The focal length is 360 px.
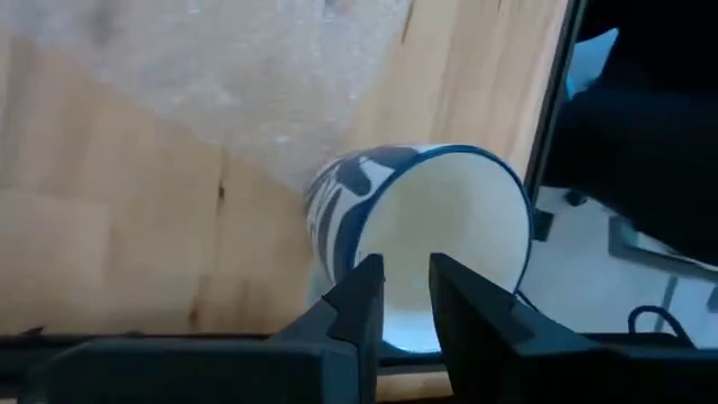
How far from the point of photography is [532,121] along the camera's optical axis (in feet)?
0.927

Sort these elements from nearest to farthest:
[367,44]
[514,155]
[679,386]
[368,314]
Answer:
[679,386], [368,314], [367,44], [514,155]

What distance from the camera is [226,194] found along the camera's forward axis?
0.207m

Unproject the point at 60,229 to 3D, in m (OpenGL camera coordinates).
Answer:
(-0.151, -0.012, -0.179)

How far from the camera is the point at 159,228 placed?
19.7cm

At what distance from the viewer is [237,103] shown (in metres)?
0.198

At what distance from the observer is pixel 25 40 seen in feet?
0.525

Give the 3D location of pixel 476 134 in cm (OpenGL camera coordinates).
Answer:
(8.3, 5.2, -26.4)

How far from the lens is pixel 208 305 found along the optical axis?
0.216 meters

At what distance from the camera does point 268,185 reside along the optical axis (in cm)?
21.5

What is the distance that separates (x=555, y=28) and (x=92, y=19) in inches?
11.62

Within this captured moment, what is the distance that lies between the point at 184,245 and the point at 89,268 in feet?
0.153

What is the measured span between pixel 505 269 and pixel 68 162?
212mm

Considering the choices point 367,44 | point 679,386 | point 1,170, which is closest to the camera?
point 679,386

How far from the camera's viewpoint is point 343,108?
222 millimetres

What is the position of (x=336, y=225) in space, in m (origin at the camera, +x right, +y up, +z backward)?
(-0.010, -0.007, -0.139)

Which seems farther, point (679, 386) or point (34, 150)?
point (34, 150)

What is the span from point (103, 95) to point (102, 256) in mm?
82

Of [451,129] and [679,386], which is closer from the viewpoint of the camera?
[679,386]

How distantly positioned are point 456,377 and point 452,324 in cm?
1.2

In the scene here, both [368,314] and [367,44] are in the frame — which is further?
[367,44]

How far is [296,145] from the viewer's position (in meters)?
0.216

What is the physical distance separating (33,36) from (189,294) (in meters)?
0.144
